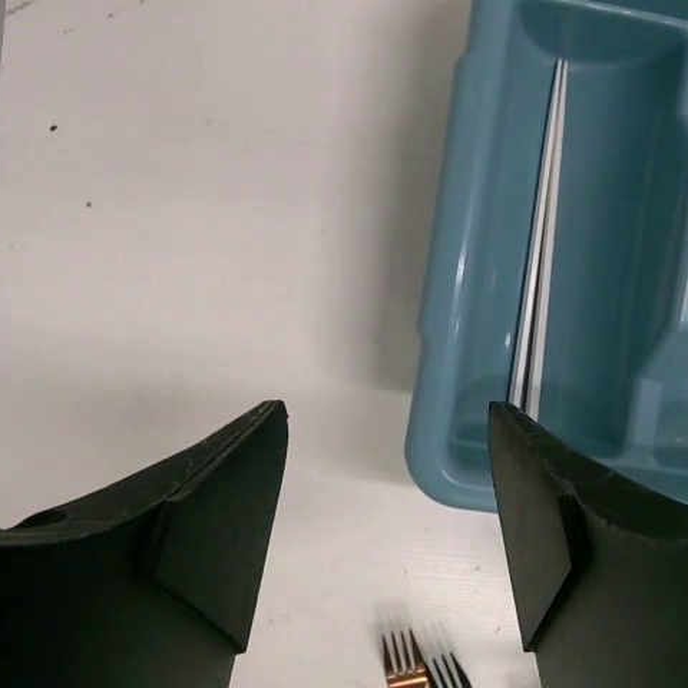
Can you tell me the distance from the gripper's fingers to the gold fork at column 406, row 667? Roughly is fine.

Around 29 centimetres

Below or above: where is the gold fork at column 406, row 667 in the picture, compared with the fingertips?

Below

